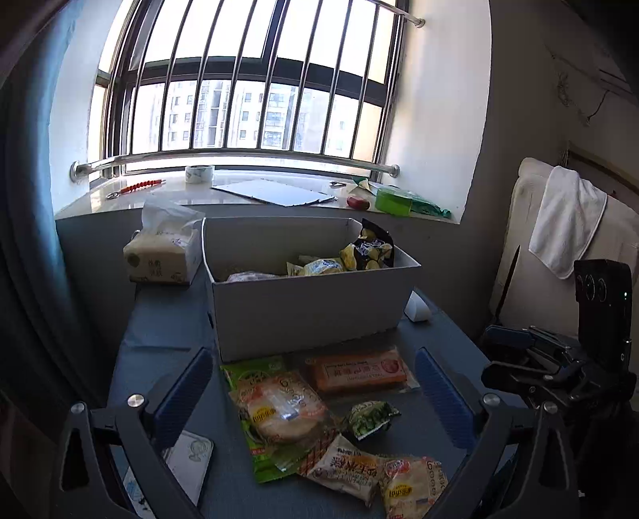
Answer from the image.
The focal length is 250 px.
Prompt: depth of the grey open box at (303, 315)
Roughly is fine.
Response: Approx. 29 cm

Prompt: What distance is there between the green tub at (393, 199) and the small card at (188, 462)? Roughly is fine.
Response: Approx. 65 cm

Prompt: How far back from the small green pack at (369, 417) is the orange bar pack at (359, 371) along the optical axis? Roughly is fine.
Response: Approx. 8 cm

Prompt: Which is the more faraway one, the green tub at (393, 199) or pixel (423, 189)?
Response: Pixel (423, 189)

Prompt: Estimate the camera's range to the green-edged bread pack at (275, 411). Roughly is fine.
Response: Approx. 21 cm

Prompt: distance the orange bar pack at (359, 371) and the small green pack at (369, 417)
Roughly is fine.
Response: Approx. 8 cm

